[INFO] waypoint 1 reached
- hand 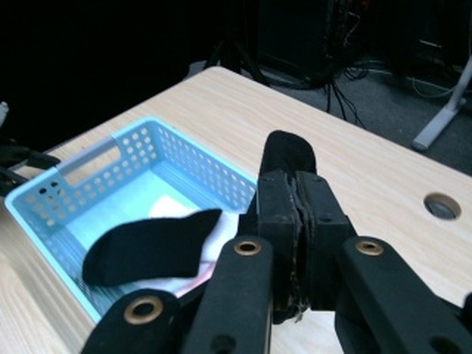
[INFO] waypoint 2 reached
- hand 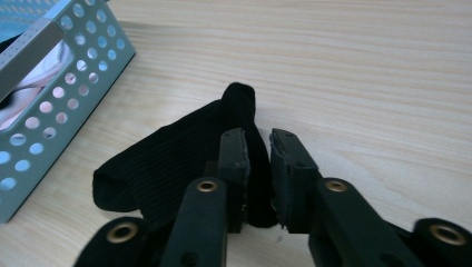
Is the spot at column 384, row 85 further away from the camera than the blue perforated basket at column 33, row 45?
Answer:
Yes.
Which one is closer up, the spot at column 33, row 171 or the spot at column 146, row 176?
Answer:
The spot at column 146, row 176.
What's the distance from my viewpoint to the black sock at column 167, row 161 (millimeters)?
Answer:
159 mm.
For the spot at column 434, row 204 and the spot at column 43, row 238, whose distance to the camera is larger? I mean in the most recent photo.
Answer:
The spot at column 43, row 238.
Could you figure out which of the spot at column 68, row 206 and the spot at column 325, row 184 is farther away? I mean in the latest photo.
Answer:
The spot at column 68, row 206.
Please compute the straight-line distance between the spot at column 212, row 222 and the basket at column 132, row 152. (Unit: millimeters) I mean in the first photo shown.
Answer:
175 mm.
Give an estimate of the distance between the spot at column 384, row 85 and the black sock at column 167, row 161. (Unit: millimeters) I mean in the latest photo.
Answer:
172 mm.
